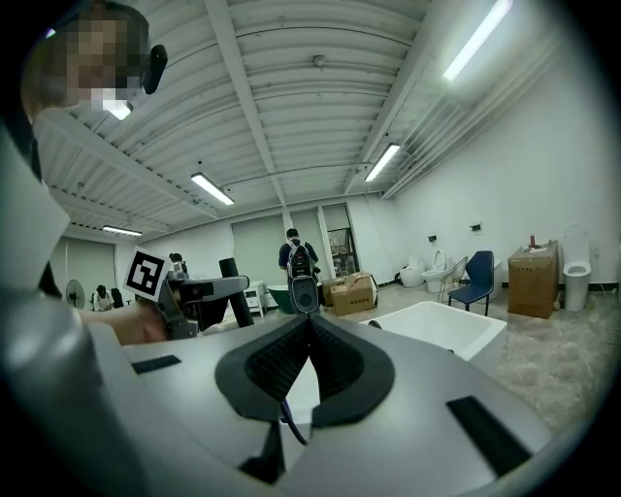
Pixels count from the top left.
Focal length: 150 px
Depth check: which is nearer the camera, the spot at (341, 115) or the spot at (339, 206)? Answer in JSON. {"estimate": "spot at (341, 115)"}
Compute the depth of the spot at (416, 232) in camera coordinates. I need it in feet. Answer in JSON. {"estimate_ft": 11.2}
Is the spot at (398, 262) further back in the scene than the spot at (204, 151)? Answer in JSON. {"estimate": true}
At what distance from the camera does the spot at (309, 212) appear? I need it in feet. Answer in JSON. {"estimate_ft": 13.5}
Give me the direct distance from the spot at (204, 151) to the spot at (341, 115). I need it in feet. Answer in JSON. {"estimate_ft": 6.5}
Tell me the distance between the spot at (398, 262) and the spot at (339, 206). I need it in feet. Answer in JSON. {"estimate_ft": 7.8}
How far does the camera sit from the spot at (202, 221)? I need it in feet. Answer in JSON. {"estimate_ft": 11.7}
